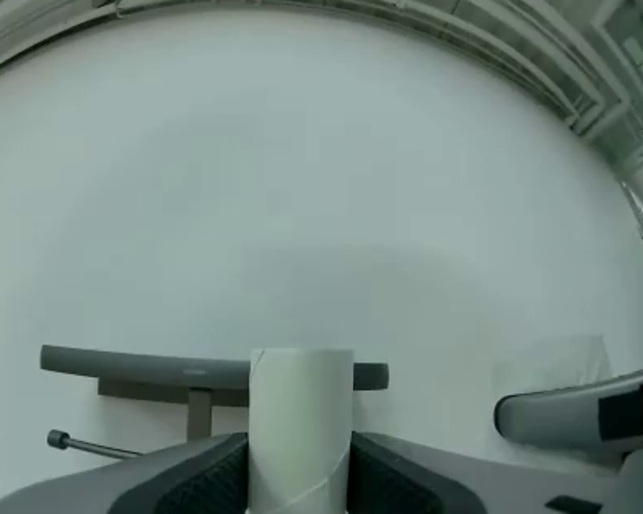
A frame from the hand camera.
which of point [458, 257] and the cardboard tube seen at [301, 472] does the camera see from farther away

point [458, 257]

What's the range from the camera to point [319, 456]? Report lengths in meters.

about 0.07 meters

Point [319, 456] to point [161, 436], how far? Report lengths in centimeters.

about 23 centimeters

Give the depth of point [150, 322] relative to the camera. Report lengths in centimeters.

about 23 centimeters

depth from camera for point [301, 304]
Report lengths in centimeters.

about 28 centimeters

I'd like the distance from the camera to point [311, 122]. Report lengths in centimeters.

about 45 centimeters

